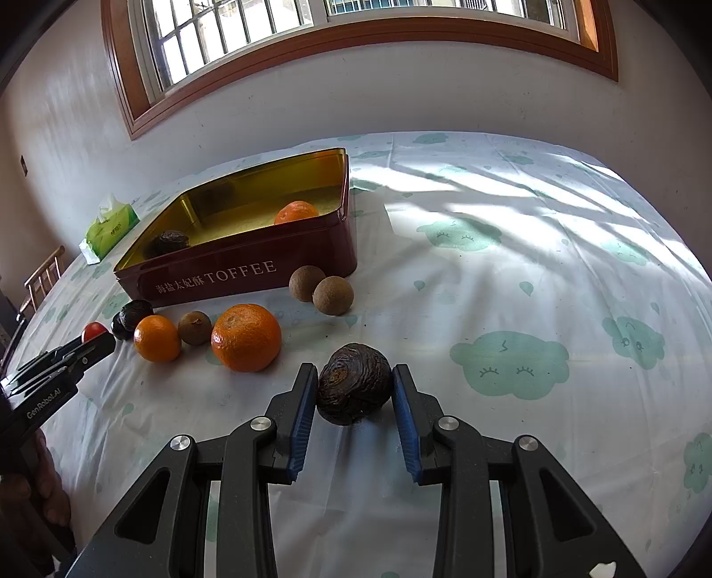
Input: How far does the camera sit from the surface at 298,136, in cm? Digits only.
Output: 61.0
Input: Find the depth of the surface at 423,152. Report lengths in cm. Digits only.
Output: 37.2
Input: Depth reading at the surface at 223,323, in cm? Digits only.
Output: 14.0
